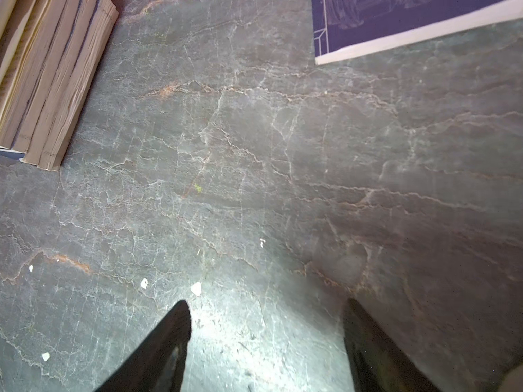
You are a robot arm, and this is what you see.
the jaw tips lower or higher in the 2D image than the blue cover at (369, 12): Lower.
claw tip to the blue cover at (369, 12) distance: 19.1cm.
